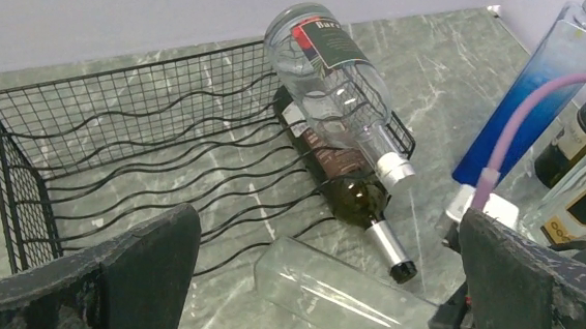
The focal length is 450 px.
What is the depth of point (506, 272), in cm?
10.7
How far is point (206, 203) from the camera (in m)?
0.548
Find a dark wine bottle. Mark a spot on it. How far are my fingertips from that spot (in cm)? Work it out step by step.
Where the fingertips would meet: pixel (328, 211), depth ≈ 14.9 cm
Dark wine bottle: pixel (352, 189), depth ≈ 52.1 cm
Ahead = object depth - fingertip depth = 52.1 - 14.9 = 37.2 cm
Right of the fingertips ≈ 1.3 cm
Down from the fingertips ≈ 1.8 cm
Total distance = sqrt(ahead^2 + right^2 + down^2) = sqrt(37.2^2 + 1.3^2 + 1.8^2) = 37.3 cm
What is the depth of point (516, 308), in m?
0.101
